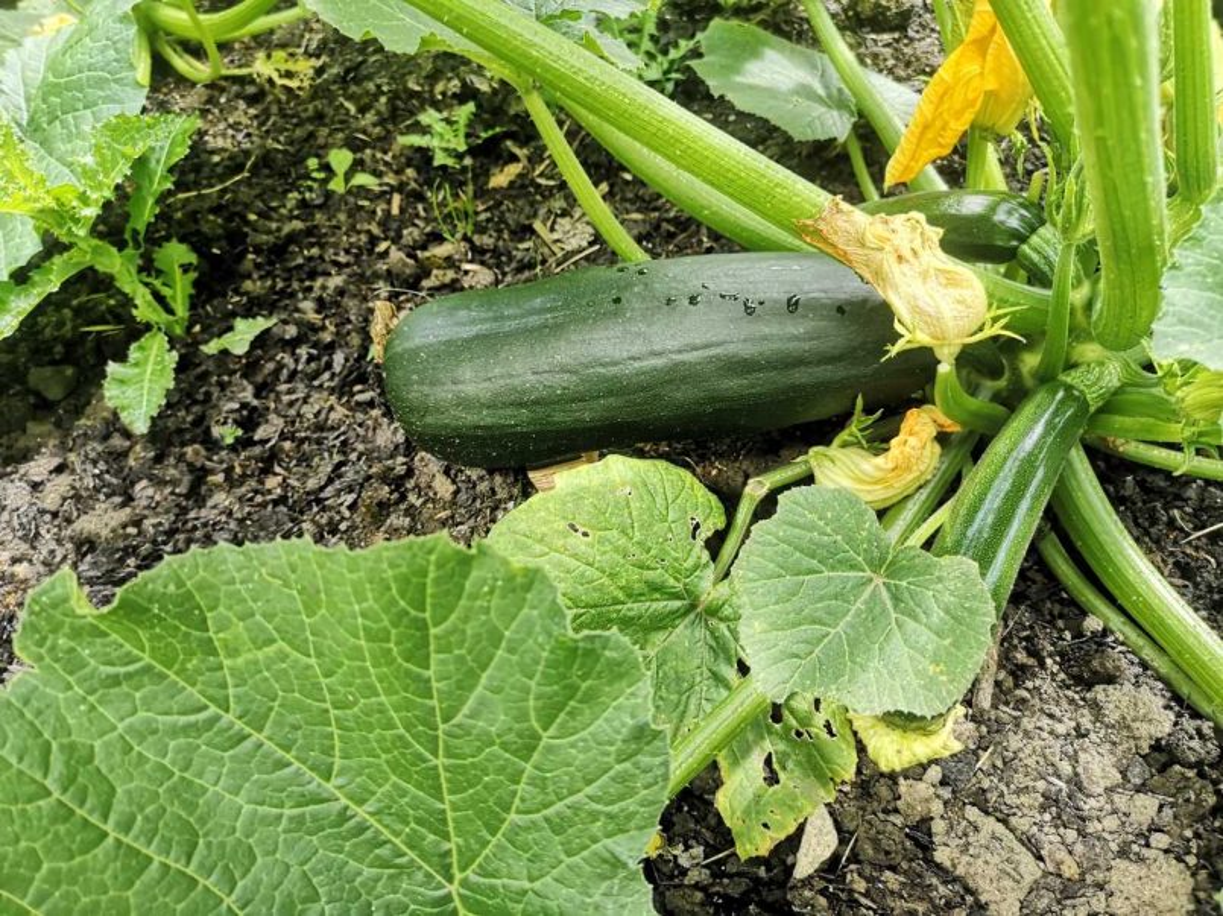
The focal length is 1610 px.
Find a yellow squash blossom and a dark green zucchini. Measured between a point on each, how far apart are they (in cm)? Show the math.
Yellow squash blossom: pixel (907, 275), depth: about 75.8 cm
Dark green zucchini: pixel (641, 359), depth: about 87.8 cm
Offset across the image: about 12.7 cm
Depth offset = 87.8 - 75.8 = 12.0 cm
Straight-line distance = sqrt(offset across the image^2 + depth offset^2) = sqrt(12.7^2 + 12.0^2) = 17.5 cm
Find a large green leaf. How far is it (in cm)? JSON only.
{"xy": [635, 571], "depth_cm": 78.8}
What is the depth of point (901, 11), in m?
1.103
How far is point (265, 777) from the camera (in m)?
0.625
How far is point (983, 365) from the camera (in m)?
0.885
